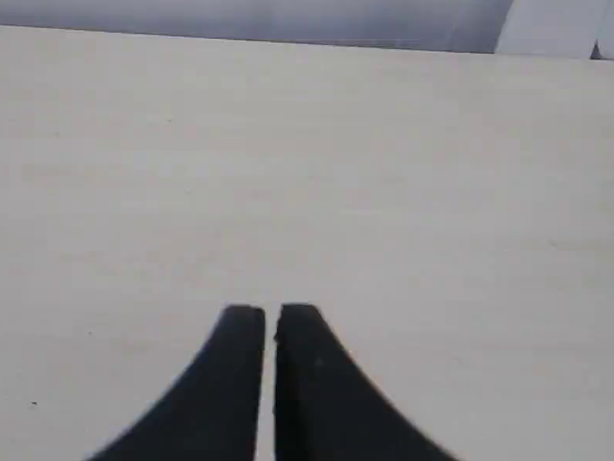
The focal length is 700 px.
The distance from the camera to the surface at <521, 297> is 0.40 m.
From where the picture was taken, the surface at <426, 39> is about 0.71 m away.
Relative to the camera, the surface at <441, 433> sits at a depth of 0.32 m.
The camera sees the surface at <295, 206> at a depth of 0.45 m.
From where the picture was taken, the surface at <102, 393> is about 0.31 m away.
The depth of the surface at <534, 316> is 0.39 m.
